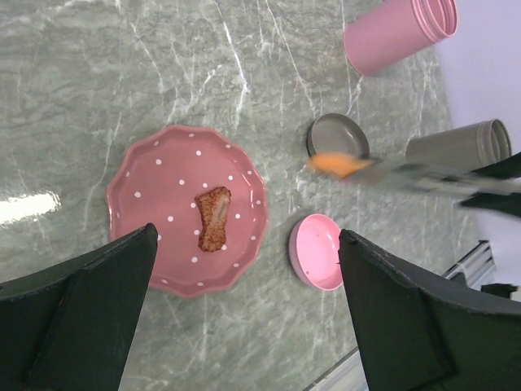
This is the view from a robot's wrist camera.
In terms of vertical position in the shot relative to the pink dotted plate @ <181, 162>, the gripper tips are further down.
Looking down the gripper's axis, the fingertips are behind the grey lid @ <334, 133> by 0.35 metres.
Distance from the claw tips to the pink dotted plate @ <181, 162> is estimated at 0.25 metres.
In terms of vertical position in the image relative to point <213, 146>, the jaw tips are further down.
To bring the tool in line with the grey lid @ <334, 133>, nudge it right.
